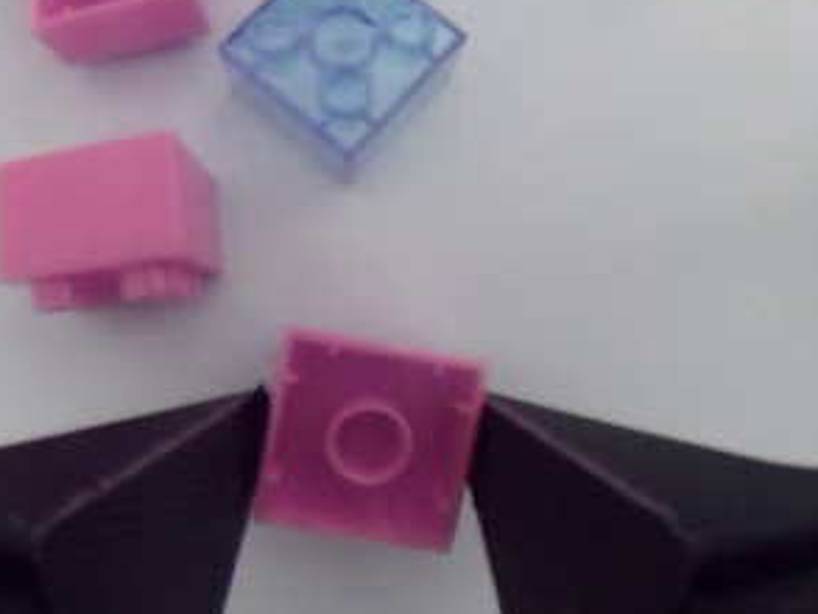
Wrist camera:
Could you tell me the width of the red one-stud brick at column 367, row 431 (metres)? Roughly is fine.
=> approximately 0.03 metres
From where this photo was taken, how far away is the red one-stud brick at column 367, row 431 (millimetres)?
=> approximately 91 millimetres
